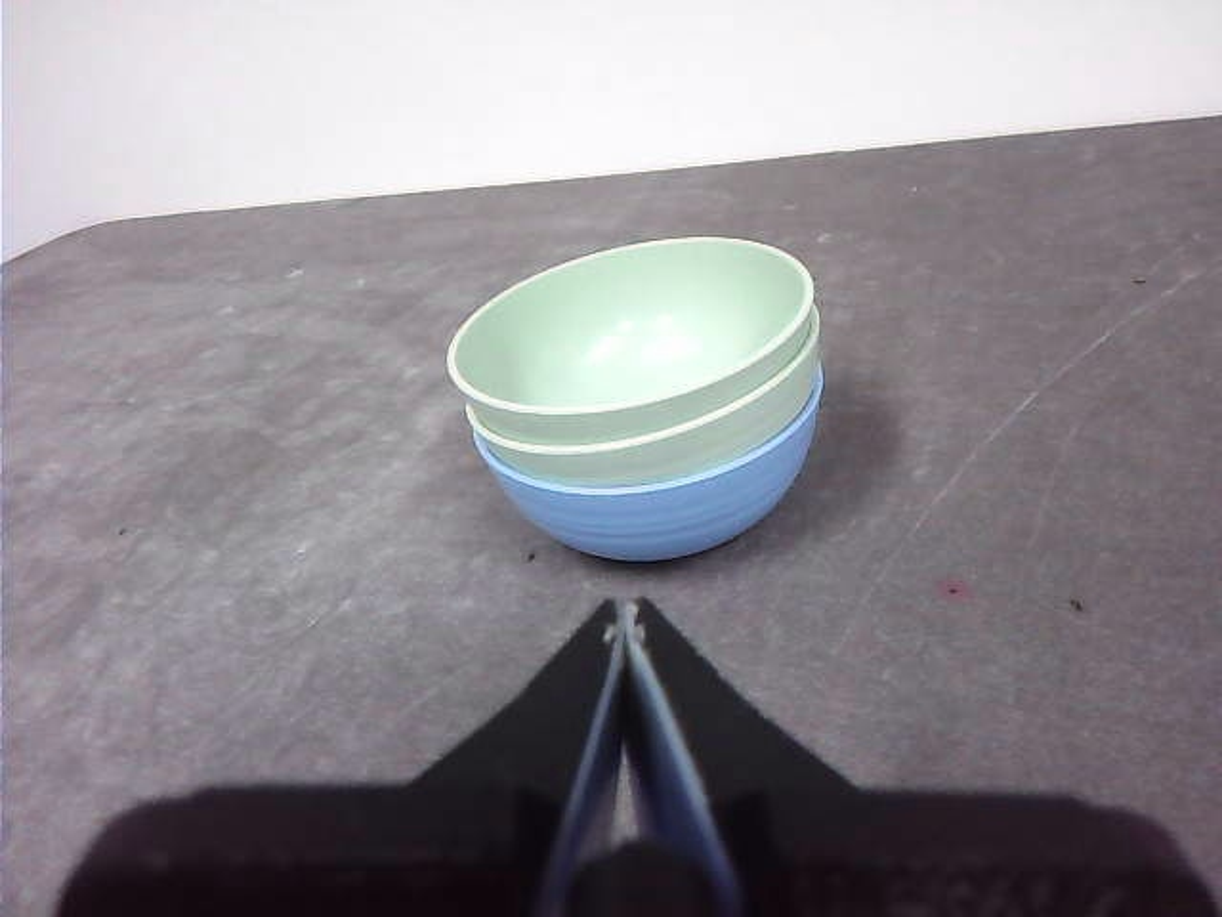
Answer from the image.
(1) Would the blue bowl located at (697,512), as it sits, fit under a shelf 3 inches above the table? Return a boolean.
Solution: true
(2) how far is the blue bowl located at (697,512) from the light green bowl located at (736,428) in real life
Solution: roughly 1.3 inches
